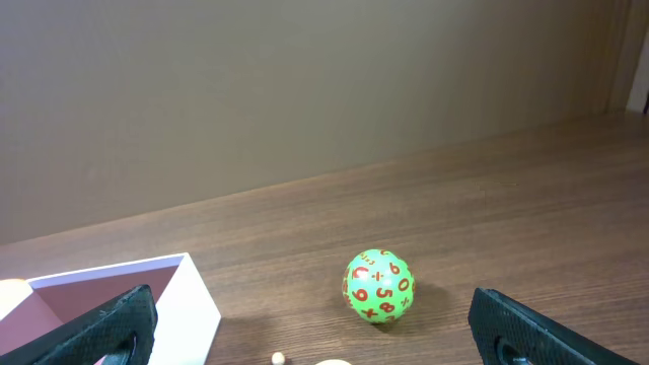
Which way, and how far, should the hand shift sideways to be centered on the green ball?
A: 4.8 cm to the left
B: 4.8 cm to the right

B: 4.8 cm to the right

Would moving the gripper 8 cm in its pointing direction leave it still before the green ball?
A: Yes
B: No

A: Yes

